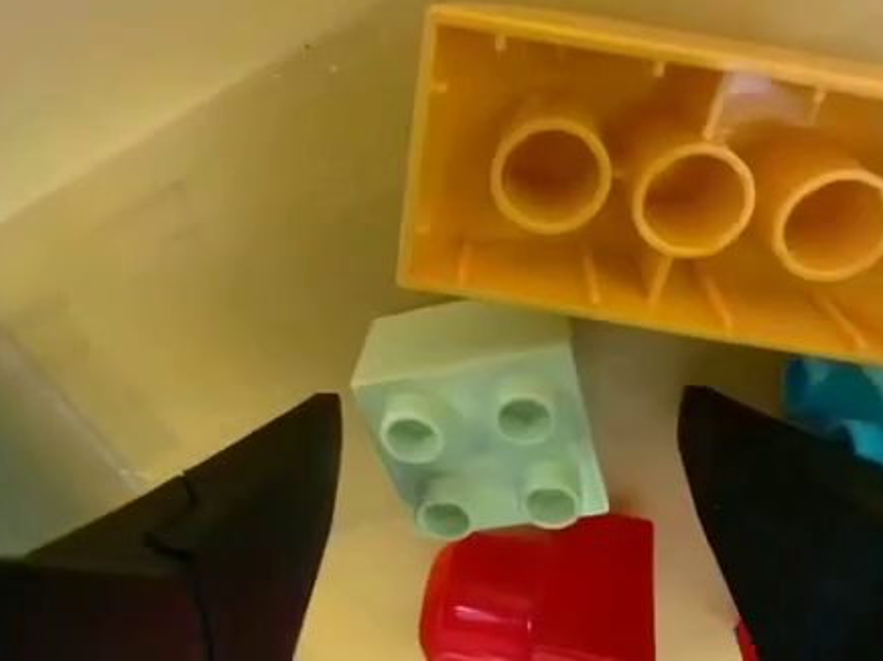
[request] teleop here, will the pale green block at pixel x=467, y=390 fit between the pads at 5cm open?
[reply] Yep.
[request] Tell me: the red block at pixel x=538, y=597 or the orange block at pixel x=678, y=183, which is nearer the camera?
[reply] The orange block.
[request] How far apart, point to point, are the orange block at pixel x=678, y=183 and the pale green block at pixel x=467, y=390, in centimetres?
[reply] 4cm.
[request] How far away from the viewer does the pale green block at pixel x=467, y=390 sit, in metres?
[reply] 0.09m.
